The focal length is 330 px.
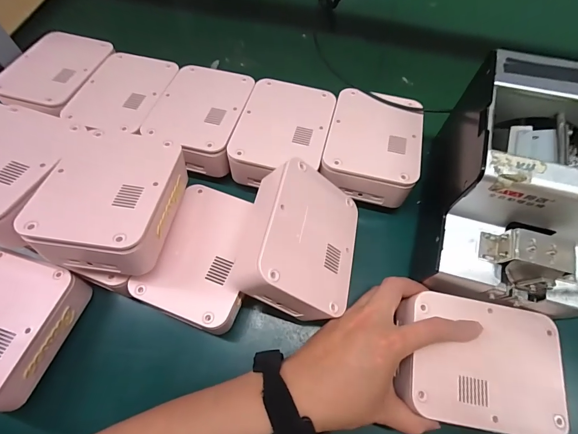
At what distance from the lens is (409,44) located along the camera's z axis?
0.50 metres

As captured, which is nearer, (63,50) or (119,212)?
(119,212)

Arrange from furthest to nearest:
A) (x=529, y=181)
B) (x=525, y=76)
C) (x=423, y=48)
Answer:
(x=423, y=48), (x=525, y=76), (x=529, y=181)

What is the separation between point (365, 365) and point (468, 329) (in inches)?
3.77

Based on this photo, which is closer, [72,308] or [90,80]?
[72,308]

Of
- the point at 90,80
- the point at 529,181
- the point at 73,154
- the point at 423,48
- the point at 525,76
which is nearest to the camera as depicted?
the point at 529,181

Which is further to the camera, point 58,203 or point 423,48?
point 423,48

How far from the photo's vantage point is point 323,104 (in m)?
0.38

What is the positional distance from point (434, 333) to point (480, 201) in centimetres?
12.1

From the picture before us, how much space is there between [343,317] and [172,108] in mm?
291

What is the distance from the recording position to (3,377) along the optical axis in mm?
269

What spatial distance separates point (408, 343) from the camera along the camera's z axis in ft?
0.84

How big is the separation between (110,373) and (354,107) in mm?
389

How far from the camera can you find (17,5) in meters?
0.55

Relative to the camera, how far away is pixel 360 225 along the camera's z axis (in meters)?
0.38

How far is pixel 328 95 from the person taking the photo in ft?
1.29

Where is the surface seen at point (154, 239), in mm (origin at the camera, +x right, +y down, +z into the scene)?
(-113, 19, 279)

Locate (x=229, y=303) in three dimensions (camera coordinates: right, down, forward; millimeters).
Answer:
(-53, 77, 294)

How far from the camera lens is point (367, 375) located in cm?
24.6

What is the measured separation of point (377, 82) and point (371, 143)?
17.7cm

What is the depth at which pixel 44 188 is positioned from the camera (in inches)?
10.68

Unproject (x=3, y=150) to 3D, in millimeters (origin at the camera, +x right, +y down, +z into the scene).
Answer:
(-254, -59, 295)

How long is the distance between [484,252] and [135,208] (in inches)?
11.39
